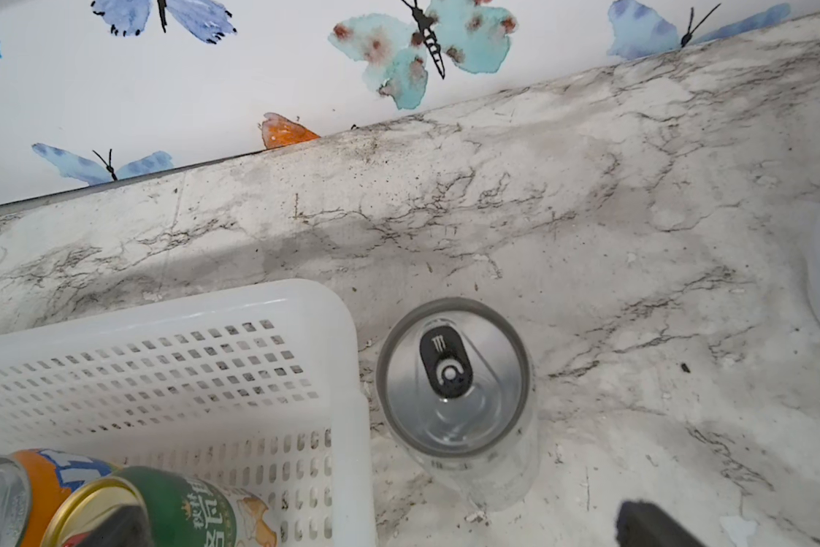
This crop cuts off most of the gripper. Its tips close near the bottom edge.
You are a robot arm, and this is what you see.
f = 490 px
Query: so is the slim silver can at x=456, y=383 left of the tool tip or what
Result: No
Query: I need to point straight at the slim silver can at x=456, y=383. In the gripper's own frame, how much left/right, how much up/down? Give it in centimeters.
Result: 2.8 centimetres to the right, 2.3 centimetres down
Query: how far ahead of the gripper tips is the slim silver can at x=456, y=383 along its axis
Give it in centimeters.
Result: 7.0 centimetres
